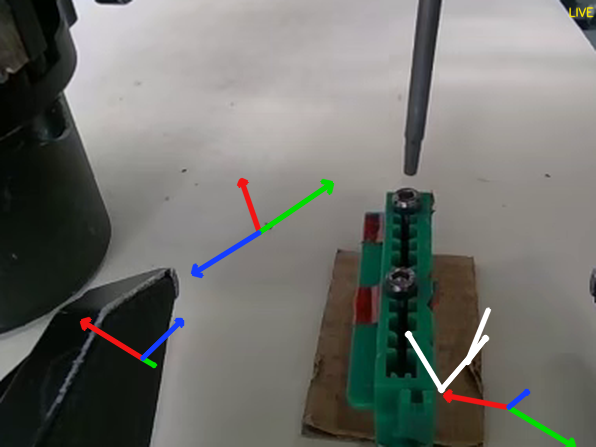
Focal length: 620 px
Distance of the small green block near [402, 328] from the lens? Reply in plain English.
9.5 cm.
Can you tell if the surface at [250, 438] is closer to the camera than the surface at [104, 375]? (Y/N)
N
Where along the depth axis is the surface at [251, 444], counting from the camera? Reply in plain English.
The surface at [251, 444] sits about 9.4 cm away.
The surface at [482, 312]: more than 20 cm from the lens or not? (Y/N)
N
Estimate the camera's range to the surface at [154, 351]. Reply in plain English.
The depth is 9.3 cm.
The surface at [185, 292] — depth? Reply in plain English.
The depth is 11.9 cm.
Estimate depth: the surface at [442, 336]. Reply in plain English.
Approximately 10.4 cm.
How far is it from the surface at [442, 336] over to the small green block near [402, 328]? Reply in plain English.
Somewhere around 1.2 cm.
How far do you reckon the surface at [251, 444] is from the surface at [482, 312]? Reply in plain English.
Estimated: 4.7 cm.
